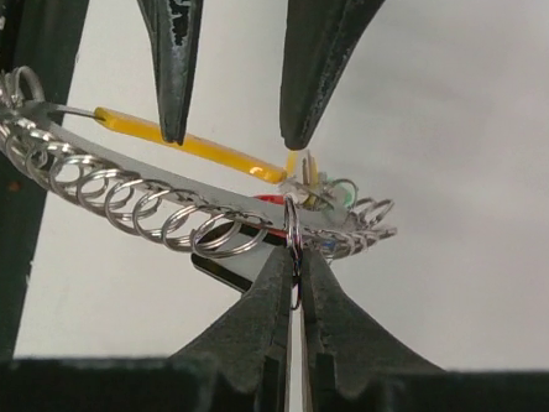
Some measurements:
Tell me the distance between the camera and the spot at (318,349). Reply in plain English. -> From where the picture was taken, the spot at (318,349) is about 0.081 m away.
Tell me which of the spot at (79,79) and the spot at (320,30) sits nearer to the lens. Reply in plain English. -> The nearer to the camera, of the spot at (79,79) and the spot at (320,30), is the spot at (320,30).
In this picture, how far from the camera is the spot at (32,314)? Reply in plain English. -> The depth at the spot at (32,314) is 0.354 m.
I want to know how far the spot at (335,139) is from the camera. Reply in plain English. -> From the lens, the spot at (335,139) is about 0.387 m away.
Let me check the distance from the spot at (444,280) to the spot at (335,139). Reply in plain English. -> The spot at (444,280) and the spot at (335,139) are 0.165 m apart.
